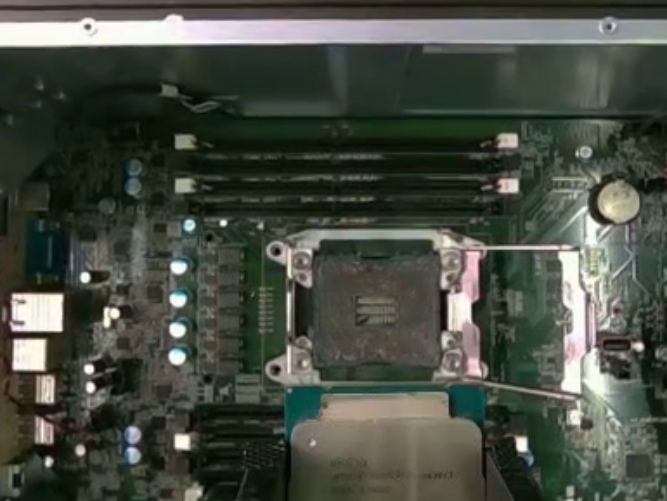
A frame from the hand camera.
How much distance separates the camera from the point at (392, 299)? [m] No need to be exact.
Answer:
0.32 meters.
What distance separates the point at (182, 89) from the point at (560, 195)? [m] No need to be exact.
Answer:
approx 0.18 meters
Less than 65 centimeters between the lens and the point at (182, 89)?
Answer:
Yep
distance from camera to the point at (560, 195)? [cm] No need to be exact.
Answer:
Looks like 32 centimeters.
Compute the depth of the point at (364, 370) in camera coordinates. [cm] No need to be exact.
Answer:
Depth: 32 centimeters.
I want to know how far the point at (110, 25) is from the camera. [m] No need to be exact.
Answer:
The depth is 0.18 meters.
